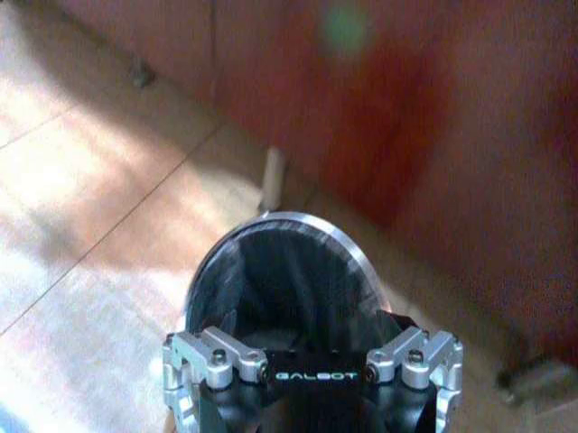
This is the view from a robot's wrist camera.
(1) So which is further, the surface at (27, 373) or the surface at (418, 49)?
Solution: The surface at (27, 373)
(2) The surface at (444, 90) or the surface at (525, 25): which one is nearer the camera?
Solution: The surface at (525, 25)
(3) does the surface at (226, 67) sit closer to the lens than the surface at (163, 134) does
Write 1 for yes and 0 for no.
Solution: 1
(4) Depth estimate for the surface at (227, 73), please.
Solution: 47.5cm
